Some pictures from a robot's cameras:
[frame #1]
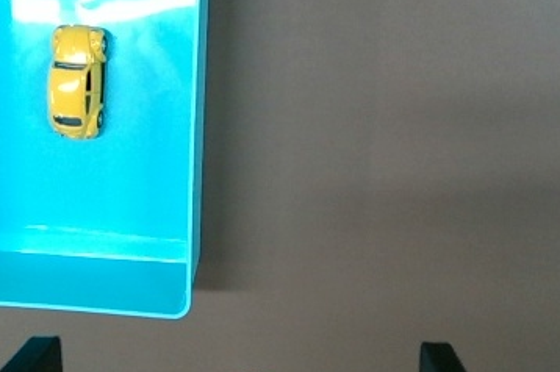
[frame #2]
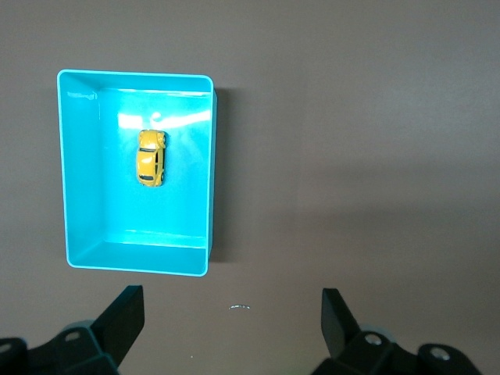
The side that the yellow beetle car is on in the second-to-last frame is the left.
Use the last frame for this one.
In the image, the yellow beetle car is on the left.
